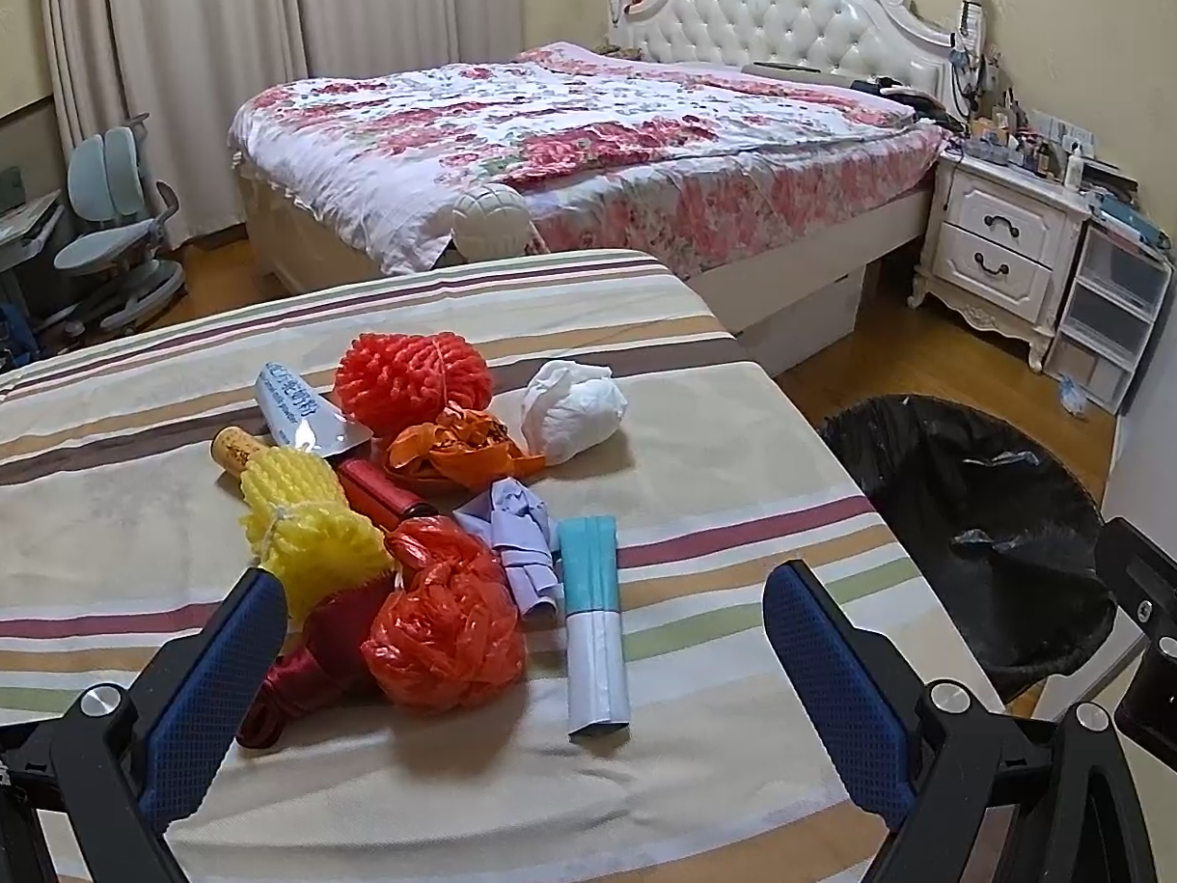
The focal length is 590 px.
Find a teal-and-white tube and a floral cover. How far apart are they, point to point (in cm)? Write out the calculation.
Teal-and-white tube: pixel (595, 621), depth: about 19.9 cm
Floral cover: pixel (564, 149), depth: about 79.7 cm
Offset in the image plane: about 45.3 cm
Depth offset = 79.7 - 19.9 = 59.8 cm
Distance = sqrt(offset in the image plane^2 + depth offset^2) = sqrt(45.3^2 + 59.8^2) = 75.0 cm
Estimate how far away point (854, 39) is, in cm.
165.3
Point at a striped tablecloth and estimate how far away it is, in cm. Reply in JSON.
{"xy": [34, 535], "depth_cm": 25.4}
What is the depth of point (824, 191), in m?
1.08
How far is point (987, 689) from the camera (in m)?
0.16
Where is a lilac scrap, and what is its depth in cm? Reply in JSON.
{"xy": [521, 535], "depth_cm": 22.2}
